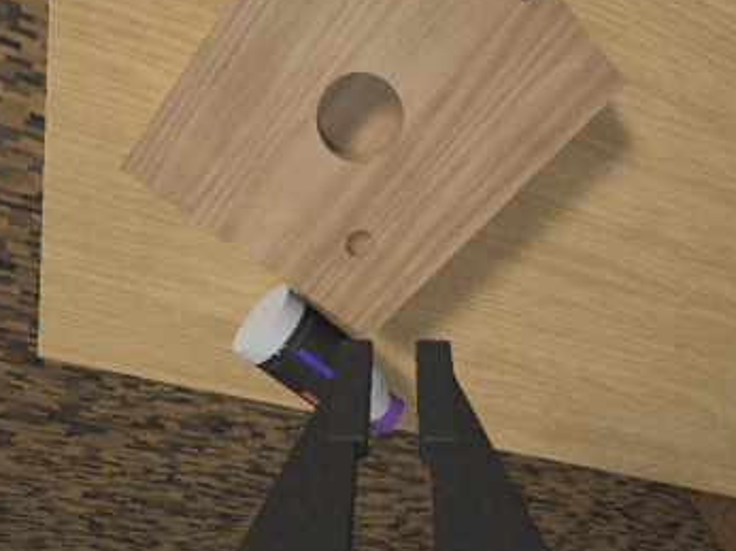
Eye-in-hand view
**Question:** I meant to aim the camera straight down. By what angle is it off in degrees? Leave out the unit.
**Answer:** 28

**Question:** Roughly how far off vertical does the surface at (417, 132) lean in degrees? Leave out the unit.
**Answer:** 90

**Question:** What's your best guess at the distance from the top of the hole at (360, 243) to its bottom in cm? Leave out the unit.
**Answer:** 0.7

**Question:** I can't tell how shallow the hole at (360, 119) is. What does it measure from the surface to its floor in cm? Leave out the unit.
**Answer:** 2.3

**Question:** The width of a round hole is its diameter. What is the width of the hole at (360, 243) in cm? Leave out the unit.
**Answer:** 1.9

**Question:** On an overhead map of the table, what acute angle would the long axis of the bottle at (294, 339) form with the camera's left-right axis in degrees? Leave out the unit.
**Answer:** 46

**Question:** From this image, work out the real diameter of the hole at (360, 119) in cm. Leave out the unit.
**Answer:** 4.8

